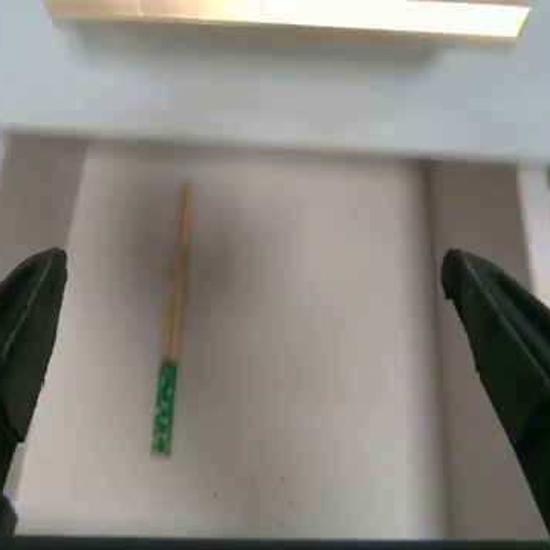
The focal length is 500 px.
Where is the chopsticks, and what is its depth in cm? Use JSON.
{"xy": [173, 332], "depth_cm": 39.2}
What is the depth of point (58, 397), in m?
0.383
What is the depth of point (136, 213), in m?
0.410
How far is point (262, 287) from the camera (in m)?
0.399
